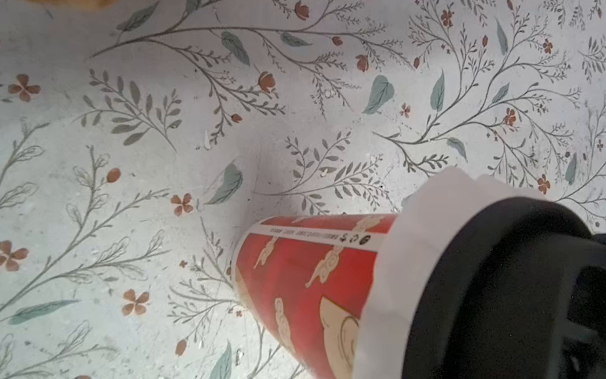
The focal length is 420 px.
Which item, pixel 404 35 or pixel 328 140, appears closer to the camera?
pixel 328 140

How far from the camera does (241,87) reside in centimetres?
25.3

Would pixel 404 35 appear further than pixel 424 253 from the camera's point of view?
Yes

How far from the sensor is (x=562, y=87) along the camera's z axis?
1.276ft

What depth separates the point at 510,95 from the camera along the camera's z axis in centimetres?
35.6

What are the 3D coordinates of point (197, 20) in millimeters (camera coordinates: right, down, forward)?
(-60, -91, 241)

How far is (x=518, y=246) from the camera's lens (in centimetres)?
10.2

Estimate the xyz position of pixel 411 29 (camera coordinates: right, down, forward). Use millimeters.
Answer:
(81, -113, 307)

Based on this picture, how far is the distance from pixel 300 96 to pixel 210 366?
0.162 meters

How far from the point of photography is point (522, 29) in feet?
1.190

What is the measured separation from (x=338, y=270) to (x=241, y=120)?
0.138m

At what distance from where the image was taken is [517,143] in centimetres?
36.1

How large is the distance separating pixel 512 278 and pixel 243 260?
6.48 inches

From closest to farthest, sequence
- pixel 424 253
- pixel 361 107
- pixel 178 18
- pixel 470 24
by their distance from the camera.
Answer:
1. pixel 424 253
2. pixel 178 18
3. pixel 361 107
4. pixel 470 24

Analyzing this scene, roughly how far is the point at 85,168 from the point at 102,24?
0.071 metres

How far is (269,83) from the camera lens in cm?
26.0

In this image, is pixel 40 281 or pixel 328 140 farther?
pixel 328 140

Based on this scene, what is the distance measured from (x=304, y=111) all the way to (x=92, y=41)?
0.123 meters

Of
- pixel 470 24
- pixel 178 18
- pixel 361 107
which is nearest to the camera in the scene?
pixel 178 18

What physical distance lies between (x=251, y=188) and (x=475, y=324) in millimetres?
178

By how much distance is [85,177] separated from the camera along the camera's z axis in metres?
0.218

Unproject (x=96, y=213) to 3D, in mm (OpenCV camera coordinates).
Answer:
(-106, 11, 221)

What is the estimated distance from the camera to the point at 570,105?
1.297 feet
